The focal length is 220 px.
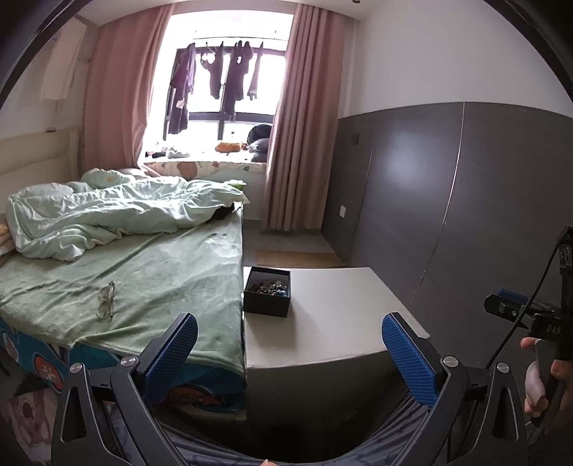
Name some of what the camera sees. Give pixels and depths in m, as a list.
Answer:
- counter (333, 308): 0.535 m
- black box (267, 298): 0.463 m

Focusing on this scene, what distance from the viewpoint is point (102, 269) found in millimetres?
503

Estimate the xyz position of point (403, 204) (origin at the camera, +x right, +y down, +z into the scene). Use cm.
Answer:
(60.3, -23.2, 102.3)

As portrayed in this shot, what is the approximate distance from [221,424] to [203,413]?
0.179 ft

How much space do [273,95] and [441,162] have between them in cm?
235.7

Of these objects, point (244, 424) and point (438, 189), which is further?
point (438, 189)

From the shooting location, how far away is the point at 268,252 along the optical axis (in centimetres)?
174.5

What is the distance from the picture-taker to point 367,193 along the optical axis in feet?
4.529

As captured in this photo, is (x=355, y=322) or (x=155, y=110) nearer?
(x=355, y=322)

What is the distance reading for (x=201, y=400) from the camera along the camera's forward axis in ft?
1.182

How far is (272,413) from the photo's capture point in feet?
1.505

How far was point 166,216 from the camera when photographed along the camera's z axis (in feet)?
2.622

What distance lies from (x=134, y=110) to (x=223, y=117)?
1.324 m

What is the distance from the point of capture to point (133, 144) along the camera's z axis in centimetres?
142.3

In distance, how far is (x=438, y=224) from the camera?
0.786 meters

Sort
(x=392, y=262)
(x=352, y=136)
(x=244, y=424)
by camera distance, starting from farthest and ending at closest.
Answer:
1. (x=352, y=136)
2. (x=392, y=262)
3. (x=244, y=424)

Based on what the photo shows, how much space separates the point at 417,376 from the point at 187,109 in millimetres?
2627

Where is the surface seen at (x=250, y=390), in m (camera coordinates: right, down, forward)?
(-0.078, 0.291, 0.383)
